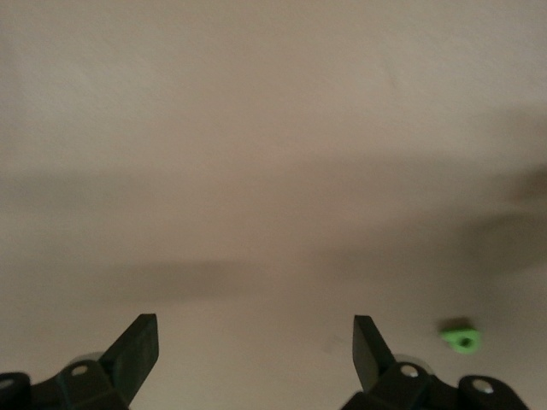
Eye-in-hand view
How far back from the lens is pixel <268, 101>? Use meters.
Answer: 0.25 m
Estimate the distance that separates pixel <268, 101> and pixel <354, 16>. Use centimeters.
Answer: 9 cm
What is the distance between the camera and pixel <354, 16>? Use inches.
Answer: 9 in
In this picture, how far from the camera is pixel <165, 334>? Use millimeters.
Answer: 297 mm
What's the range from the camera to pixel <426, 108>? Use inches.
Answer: 10 in
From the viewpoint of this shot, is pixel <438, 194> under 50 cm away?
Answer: yes
